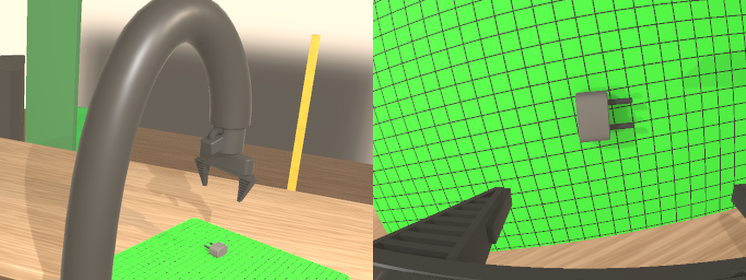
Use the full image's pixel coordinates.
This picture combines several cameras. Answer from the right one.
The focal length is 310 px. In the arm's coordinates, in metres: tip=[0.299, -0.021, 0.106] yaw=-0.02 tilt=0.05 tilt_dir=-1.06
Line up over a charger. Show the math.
Charger: at (597, 115)
Where the gripper would land: (604, 114)
Error right in the image ≈ -0.004 m
Error up in the image ≈ 0.000 m
Image right, in the arm's axes = (cos(yaw), sin(yaw)) = (cos(-0.02), sin(-0.02)) = (1.000, -0.020)
Image up, in the arm's axes = (-sin(yaw), cos(yaw)) = (0.020, 1.000)
Move = error right × image right + error up × image up = -0.004 × (1.000, -0.020) + 0.000 × (0.020, 1.000) = (-0.004, 0.000) m
New position = tip + move = (0.299, -0.021) + (-0.004, 0.000) = (0.295, -0.021) m
Distance to move = √((-0.004)² + 0.000²) = 0.004 m
Lined up before the move (within 0.02 m)? 0.004 < 0.02, so yes
